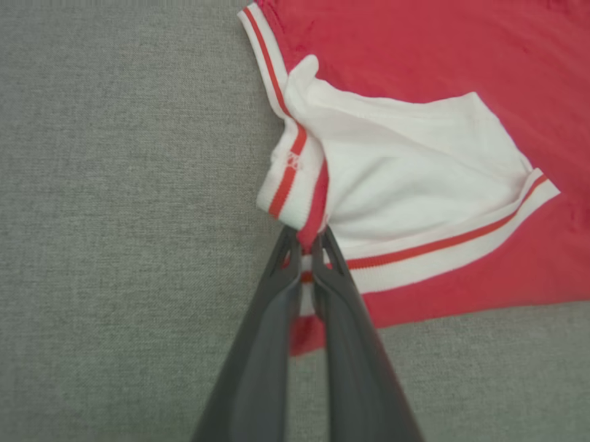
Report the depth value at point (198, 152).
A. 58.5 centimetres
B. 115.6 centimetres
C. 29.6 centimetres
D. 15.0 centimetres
D.
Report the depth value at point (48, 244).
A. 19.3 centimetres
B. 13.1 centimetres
B.
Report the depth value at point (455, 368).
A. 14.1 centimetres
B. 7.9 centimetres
A.
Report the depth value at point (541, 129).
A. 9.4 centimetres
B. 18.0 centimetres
B.
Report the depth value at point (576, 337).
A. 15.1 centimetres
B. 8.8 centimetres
A.
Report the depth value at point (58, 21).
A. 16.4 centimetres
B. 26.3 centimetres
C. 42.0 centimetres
A.
